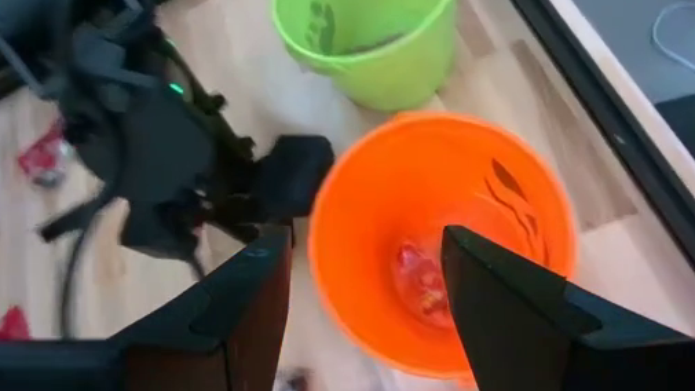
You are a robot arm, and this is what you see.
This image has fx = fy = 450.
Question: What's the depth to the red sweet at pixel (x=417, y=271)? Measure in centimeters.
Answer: 35.1

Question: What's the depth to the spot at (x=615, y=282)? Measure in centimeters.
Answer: 31.8

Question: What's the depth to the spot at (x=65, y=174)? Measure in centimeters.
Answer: 52.4

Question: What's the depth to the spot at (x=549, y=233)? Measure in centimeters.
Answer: 26.5

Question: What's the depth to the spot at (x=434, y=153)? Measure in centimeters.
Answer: 30.5

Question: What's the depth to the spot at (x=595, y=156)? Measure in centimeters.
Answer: 34.4

